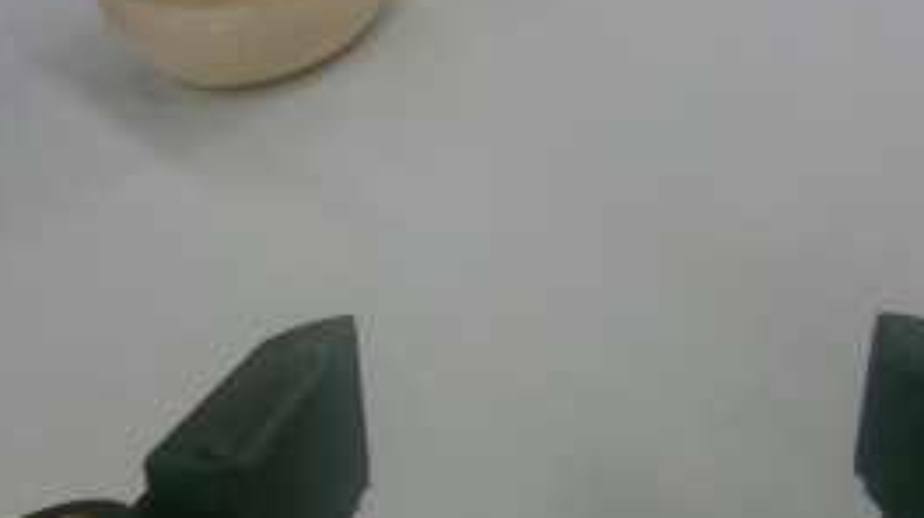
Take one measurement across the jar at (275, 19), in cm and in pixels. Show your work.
True span: about 8.7 cm
Opposite edges: (106, 19), (372, 19)
Span in the image = 372 - 106 = 266 px
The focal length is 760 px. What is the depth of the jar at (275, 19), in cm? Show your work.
Distance from the camera = focal length * true span / span in the image = 760 * 8.7 / 266 = 24.9 cm
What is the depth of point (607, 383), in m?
0.179
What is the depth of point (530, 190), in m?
0.220
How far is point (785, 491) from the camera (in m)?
0.159
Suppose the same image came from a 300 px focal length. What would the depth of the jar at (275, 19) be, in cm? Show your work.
Distance from the camera = focal length * true span / span in the image = 300 * 8.7 / 266 = 9.8 cm
